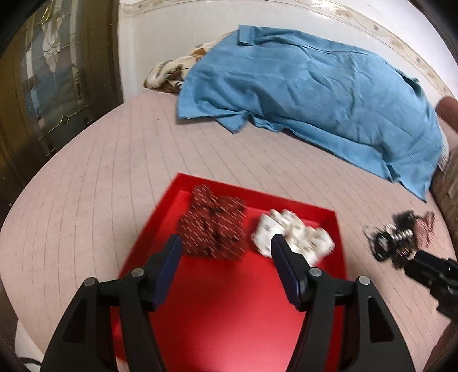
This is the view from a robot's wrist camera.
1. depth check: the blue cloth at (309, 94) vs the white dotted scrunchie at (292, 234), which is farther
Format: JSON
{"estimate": "blue cloth"}
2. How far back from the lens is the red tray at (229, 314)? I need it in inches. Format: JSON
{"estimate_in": 5.7}
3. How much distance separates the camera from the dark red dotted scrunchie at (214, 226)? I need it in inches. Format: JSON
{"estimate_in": 7.5}
